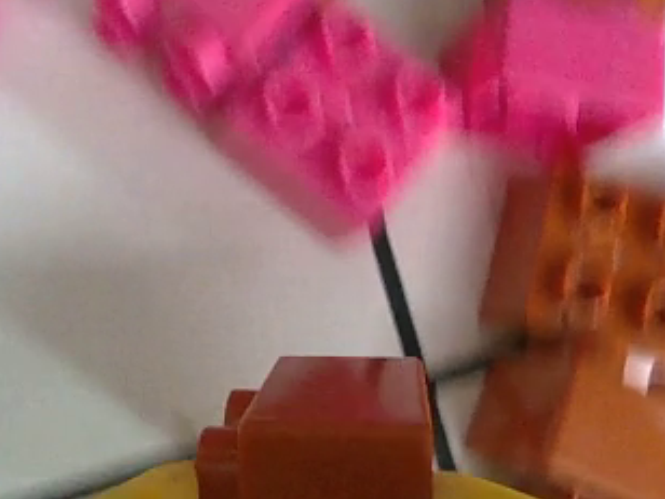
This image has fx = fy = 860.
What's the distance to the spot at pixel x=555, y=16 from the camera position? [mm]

about 147 millimeters

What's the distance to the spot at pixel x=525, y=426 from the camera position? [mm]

about 146 millimeters

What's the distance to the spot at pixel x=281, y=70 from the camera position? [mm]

about 143 millimeters

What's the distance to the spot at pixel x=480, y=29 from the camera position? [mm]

about 155 millimeters

